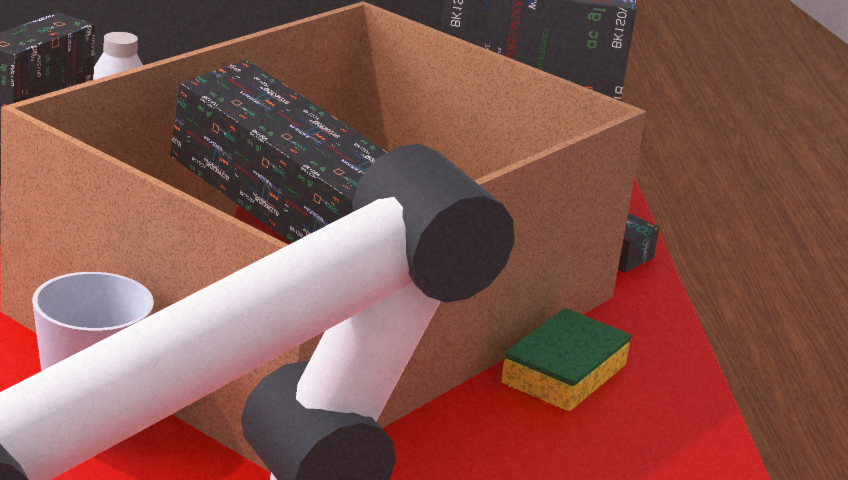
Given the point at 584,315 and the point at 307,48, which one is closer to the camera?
the point at 584,315

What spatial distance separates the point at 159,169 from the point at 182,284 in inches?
9.55

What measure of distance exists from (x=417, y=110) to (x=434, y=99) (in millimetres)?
24

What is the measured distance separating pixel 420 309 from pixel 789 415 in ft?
6.98

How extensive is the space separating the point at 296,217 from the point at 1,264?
23.1 centimetres

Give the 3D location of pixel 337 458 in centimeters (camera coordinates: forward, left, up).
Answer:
(102.7, 5.0, -12.7)

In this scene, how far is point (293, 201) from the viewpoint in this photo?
50.59 inches

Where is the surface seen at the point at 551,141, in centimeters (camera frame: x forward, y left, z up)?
(146.2, -10.6, 8.2)

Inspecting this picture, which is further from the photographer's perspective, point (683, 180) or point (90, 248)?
point (683, 180)

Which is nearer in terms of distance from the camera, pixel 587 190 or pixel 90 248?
pixel 90 248

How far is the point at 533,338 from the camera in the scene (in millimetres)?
1342

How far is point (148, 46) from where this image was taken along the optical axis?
195.0 cm

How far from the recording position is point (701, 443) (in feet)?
4.23

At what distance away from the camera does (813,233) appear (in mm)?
3706

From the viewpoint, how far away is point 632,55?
179.02 inches

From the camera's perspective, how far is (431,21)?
6.447ft

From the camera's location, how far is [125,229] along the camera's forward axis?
121.9 cm
